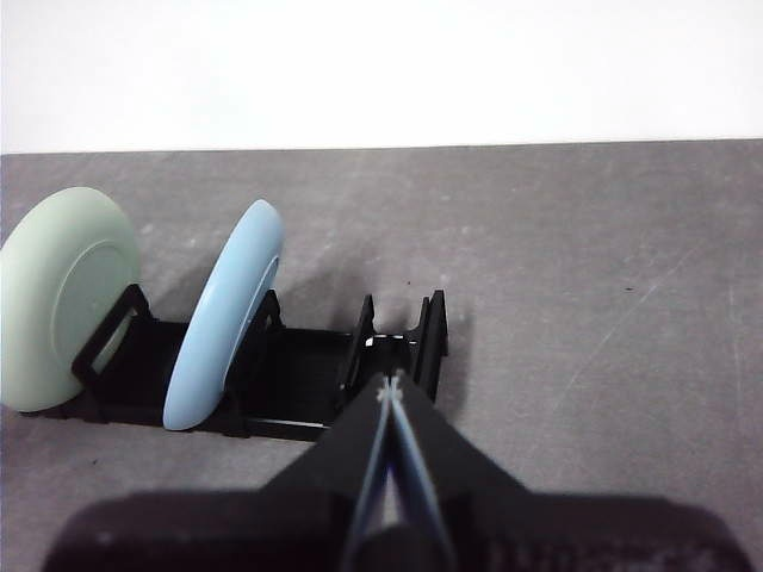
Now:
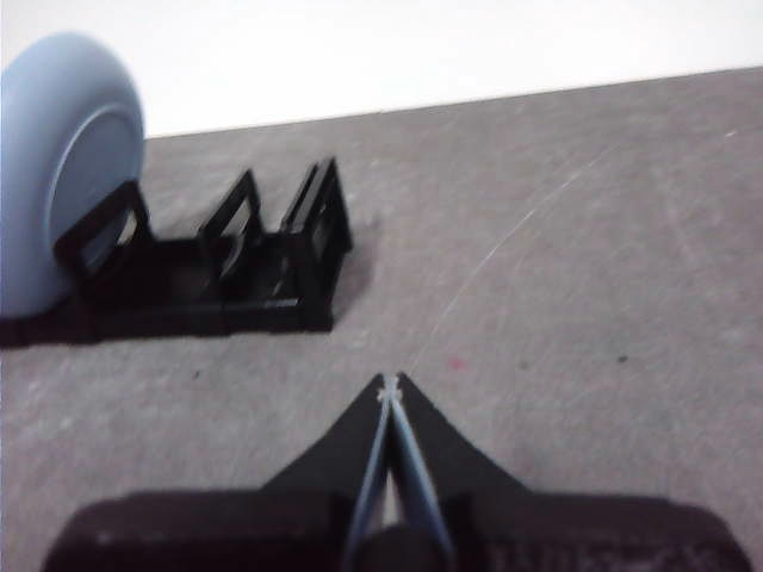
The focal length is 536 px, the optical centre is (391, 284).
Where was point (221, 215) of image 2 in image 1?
[353, 357]
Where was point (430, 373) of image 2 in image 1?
hidden
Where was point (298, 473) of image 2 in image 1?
on the gripper
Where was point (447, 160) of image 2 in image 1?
[534, 238]
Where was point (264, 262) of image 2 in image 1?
[376, 365]
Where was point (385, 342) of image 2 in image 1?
hidden
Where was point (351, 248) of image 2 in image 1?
[447, 353]
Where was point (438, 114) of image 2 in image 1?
[526, 162]
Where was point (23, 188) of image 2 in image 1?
[217, 366]
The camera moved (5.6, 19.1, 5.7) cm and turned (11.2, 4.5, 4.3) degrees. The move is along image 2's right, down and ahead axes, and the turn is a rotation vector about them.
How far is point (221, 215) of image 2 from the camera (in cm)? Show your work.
Same point in image 1: (353, 357)
Lens distortion: small
Without the rotation = (353, 357) rotated by (-11.2, -4.5, -4.3) degrees = (317, 474)
Shift in y = 474 − 215 = 259 px
Pixels from centre = 474 − 284 = 190 px
Depth = (focal length × move down − pixels from centre × move ahead) ÷ shift = (536 × 19.1 − 190 × 5.7) ÷ 259 = (10237.6 − 1083) ÷ 259 = 9154.6 ÷ 259 = 35.3 cm
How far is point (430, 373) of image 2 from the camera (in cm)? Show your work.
Same point in image 1: hidden, so can't triangulate
Depth by eye ≈ 30.7 cm
